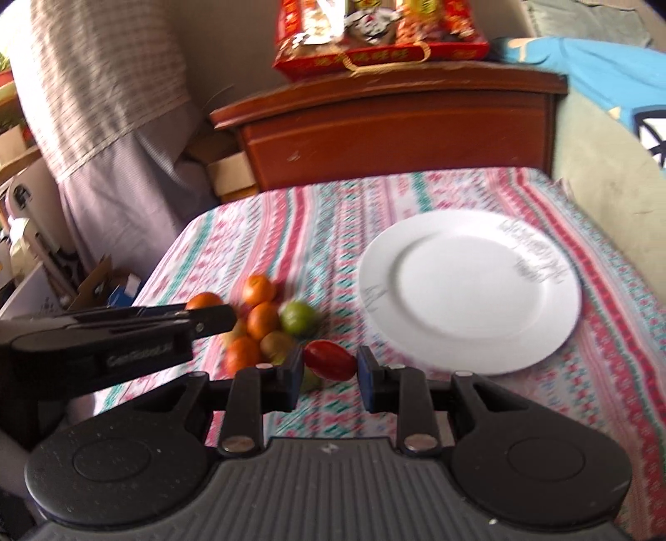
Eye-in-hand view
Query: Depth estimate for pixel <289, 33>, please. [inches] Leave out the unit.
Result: 17.9
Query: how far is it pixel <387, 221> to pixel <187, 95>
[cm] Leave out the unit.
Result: 57.5
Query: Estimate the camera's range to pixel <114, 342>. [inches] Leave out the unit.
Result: 3.7
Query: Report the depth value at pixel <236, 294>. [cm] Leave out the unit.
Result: 31.3
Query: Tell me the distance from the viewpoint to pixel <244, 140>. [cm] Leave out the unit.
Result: 40.3
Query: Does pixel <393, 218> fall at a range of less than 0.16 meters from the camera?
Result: no
